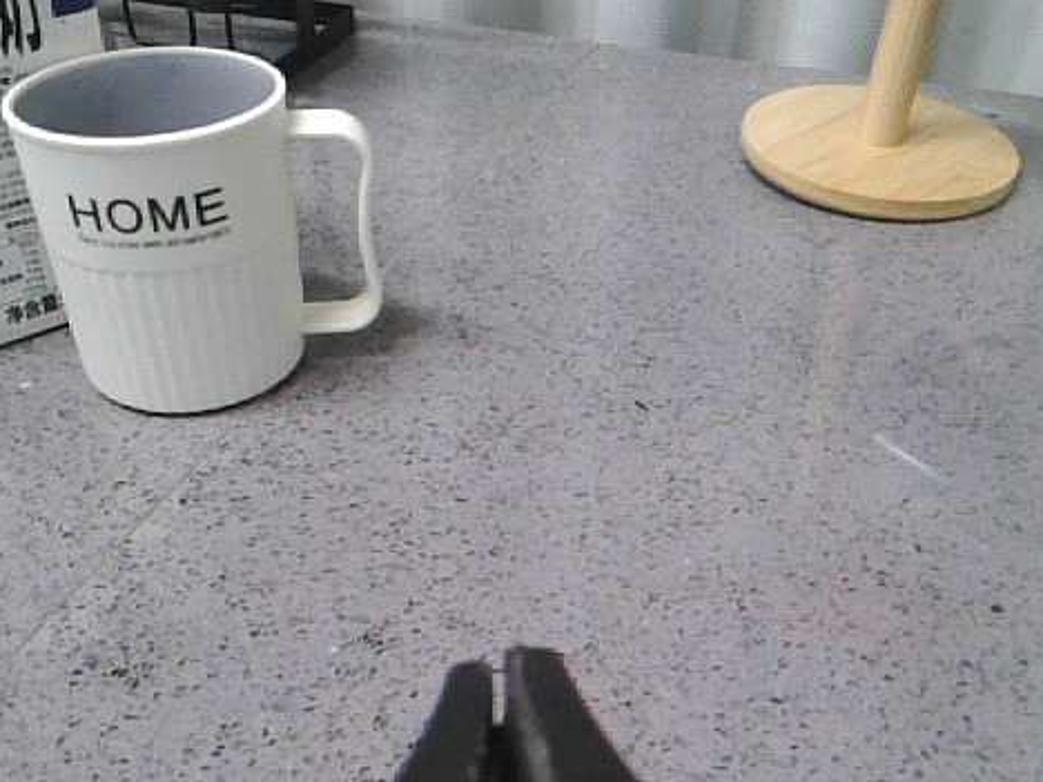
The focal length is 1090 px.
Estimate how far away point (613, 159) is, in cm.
52.9
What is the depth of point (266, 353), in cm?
35.6
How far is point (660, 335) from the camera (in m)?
0.401
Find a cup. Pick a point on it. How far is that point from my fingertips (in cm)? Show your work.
Where the fingertips would meet: pixel (508, 736), depth ≈ 11.7 cm
Cup: pixel (179, 230), depth ≈ 31.4 cm
Ahead = object depth - fingertip depth = 31.4 - 11.7 = 19.7 cm
Right of the fingertips ≈ -9.3 cm
Down from the fingertips ≈ -9.2 cm
Total distance = sqrt(ahead^2 + right^2 + down^2) = sqrt(19.7^2 + (-9.3)^2 + (-9.2)^2) = 23.6 cm
